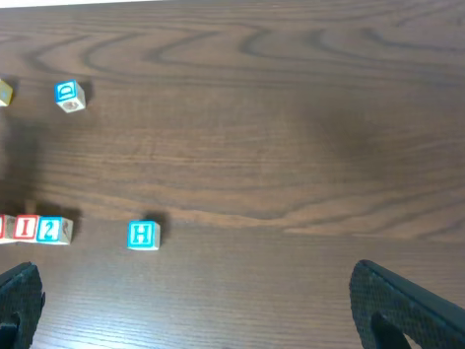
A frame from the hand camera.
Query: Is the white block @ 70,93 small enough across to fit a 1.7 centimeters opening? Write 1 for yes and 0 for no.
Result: 0
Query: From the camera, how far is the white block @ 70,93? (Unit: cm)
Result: about 43.2 centimeters
